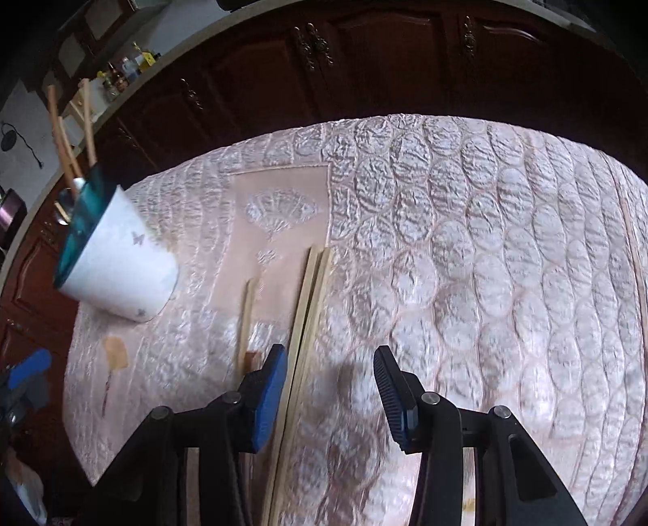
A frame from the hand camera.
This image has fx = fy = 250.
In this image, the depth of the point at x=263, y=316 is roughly 17.2cm.
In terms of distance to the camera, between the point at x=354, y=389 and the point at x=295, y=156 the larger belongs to the point at x=295, y=156.
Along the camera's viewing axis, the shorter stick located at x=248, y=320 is 17.4cm out.
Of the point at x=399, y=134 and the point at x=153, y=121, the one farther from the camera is the point at x=153, y=121.
